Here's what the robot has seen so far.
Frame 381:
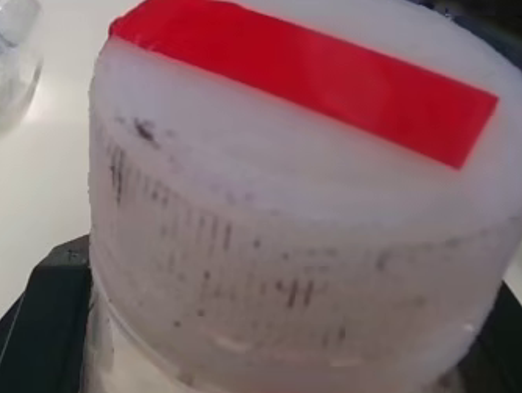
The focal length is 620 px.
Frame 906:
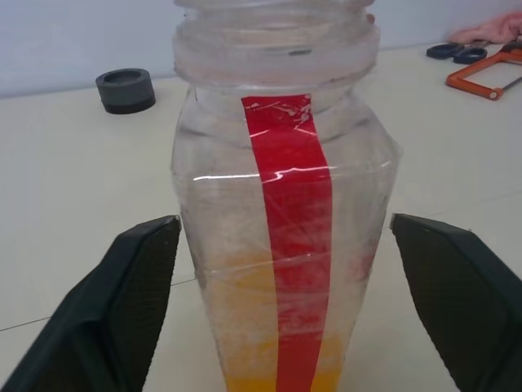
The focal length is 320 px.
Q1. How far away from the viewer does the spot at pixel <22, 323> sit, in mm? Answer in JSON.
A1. {"answer_mm": 181}

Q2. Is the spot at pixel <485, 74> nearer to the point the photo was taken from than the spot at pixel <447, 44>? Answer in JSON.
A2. {"answer": true}

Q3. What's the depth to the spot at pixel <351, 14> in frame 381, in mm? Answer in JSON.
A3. {"answer_mm": 72}

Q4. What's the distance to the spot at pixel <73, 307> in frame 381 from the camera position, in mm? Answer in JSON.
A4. {"answer_mm": 67}

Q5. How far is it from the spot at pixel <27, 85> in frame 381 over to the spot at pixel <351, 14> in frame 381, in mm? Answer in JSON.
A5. {"answer_mm": 337}

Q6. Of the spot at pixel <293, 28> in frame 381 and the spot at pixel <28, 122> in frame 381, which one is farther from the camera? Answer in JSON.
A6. {"answer": "spot at pixel <28, 122> in frame 381"}

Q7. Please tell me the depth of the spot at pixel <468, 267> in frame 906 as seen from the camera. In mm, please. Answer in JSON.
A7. {"answer_mm": 67}

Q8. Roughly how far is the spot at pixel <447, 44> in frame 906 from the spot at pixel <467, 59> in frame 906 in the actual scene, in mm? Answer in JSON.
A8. {"answer_mm": 65}

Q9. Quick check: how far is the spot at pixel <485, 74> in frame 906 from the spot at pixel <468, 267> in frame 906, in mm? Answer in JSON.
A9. {"answer_mm": 515}

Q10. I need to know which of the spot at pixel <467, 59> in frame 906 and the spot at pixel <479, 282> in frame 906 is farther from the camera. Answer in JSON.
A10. {"answer": "spot at pixel <467, 59> in frame 906"}

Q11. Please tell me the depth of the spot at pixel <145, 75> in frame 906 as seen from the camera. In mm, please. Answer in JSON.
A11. {"answer_mm": 406}

